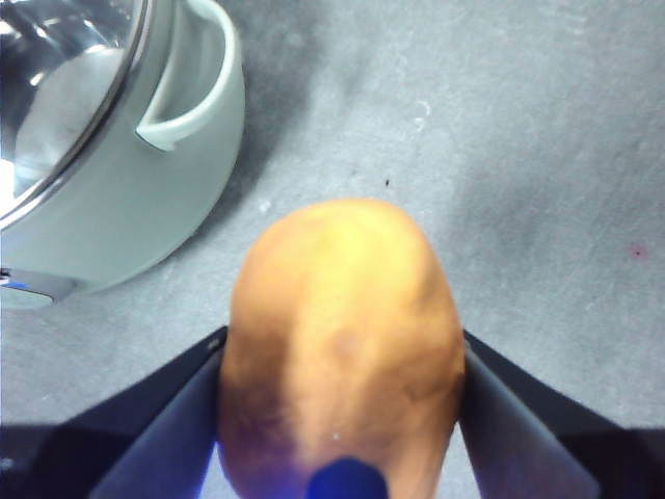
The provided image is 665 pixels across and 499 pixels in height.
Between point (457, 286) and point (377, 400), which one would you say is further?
point (457, 286)

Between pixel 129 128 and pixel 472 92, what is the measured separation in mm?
220

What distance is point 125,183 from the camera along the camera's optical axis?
0.23 meters

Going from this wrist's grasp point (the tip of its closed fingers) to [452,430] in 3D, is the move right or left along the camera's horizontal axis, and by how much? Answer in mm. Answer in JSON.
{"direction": "right", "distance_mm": 25}

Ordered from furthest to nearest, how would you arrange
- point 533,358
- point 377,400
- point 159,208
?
point 533,358 > point 159,208 > point 377,400

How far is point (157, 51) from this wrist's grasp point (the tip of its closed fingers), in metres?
0.16

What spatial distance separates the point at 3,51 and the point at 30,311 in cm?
18.8

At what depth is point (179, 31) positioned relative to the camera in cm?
22.3

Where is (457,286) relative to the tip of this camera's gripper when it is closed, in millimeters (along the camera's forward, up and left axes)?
(166, 1, -75)

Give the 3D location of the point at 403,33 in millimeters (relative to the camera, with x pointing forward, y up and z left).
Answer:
(335, 153, -45)

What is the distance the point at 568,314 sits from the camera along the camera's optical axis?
287 millimetres

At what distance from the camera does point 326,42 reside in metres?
0.34

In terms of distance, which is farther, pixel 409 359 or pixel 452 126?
pixel 452 126

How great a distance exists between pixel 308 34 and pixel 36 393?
322 millimetres

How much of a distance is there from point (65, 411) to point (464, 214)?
0.30 meters

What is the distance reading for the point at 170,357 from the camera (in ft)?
1.05

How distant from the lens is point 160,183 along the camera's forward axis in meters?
0.25

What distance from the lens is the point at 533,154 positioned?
1.004 feet

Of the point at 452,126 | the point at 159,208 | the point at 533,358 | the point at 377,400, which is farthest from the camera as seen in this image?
the point at 452,126

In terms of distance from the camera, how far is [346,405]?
0.09 m

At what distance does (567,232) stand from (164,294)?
0.27 metres

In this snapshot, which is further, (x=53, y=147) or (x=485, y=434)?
(x=53, y=147)

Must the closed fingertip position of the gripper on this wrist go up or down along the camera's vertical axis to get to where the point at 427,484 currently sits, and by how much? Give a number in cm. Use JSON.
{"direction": "down", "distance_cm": 2.3}

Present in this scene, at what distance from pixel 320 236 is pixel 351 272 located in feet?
0.04

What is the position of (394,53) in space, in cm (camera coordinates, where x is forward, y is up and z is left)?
(33.4, 13.8, -3.8)

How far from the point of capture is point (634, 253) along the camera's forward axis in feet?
0.94

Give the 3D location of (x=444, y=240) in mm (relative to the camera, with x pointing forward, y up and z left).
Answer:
(306, 5, -67)
